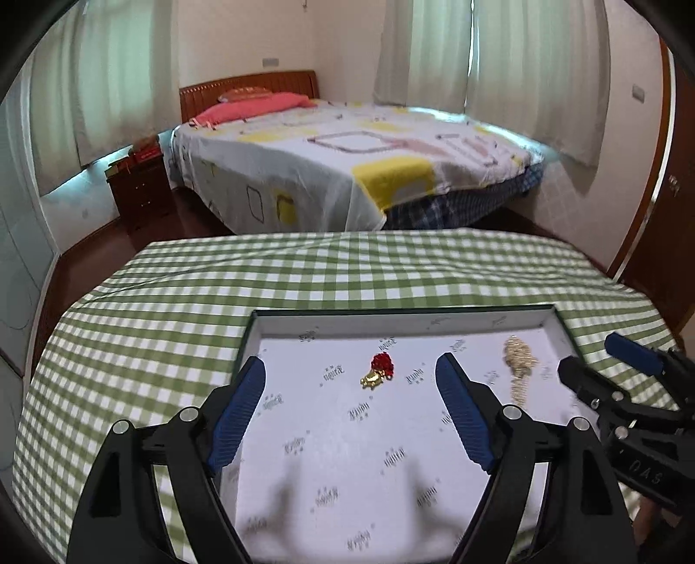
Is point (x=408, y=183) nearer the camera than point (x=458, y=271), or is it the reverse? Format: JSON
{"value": "point (x=458, y=271)"}
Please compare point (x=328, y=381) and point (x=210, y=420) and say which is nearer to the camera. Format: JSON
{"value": "point (x=210, y=420)"}
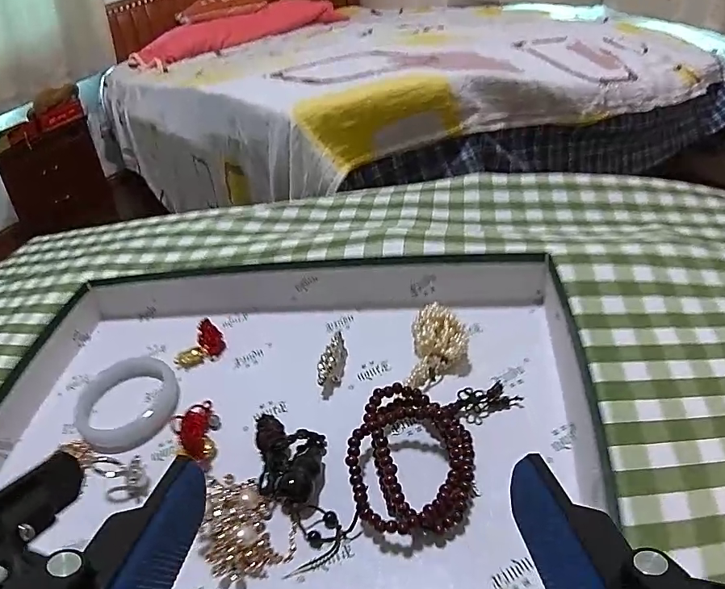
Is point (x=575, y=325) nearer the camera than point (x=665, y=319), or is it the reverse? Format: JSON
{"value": "point (x=575, y=325)"}
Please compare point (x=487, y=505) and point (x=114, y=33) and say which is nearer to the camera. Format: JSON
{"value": "point (x=487, y=505)"}
